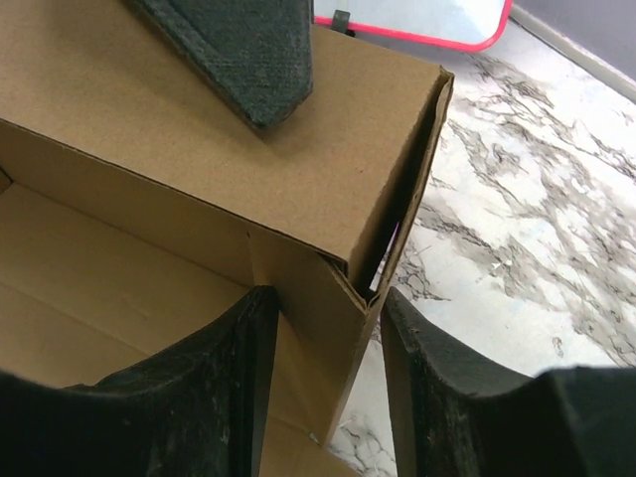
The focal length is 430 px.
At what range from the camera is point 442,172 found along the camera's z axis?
321 millimetres

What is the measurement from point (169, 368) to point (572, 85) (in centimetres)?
43.5

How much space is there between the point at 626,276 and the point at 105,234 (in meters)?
0.332

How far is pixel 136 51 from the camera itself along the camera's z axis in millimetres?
114

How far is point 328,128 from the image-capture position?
0.101 meters

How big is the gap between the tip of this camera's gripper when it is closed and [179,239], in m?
0.112

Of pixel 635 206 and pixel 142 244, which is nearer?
pixel 142 244

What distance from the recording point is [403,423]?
95 mm

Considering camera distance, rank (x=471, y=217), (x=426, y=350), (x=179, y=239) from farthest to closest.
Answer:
1. (x=471, y=217)
2. (x=179, y=239)
3. (x=426, y=350)

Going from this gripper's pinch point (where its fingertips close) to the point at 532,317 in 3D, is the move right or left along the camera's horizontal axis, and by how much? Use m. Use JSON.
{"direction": "right", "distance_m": 0.130}

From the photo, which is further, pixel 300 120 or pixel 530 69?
pixel 530 69

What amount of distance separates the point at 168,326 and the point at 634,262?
30.4cm

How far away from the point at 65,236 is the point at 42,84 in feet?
0.543

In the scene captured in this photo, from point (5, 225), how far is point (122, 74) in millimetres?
197

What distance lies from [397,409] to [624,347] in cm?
22.0

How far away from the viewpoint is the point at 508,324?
0.257 meters

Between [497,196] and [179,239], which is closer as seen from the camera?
[179,239]

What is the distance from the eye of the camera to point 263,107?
74 millimetres

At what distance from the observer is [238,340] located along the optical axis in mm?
100

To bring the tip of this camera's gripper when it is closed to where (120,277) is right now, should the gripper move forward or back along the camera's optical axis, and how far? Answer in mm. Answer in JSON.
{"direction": "forward", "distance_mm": 95}

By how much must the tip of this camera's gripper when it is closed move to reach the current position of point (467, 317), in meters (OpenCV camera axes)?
(0.088, 0.029, 0.110)

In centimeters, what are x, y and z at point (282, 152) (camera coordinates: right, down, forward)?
(-0.8, -2.0, 10.0)

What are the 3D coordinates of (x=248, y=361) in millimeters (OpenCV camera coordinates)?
(-17, 30, 108)

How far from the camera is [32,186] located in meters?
0.255

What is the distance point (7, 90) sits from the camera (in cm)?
11.0

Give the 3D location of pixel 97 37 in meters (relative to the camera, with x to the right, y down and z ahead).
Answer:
(-0.058, -0.053, 0.116)

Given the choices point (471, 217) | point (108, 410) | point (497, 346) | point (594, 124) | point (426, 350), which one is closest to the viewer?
point (108, 410)
